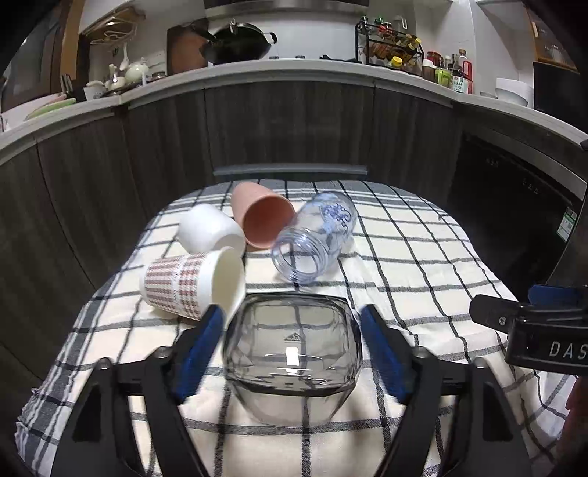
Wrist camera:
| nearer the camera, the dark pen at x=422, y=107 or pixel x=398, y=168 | not found |
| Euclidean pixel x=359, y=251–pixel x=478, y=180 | 28.6 inches |
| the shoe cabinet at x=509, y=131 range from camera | shoe cabinet not visible |
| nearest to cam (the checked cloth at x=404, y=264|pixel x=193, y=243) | pixel x=193, y=243 |
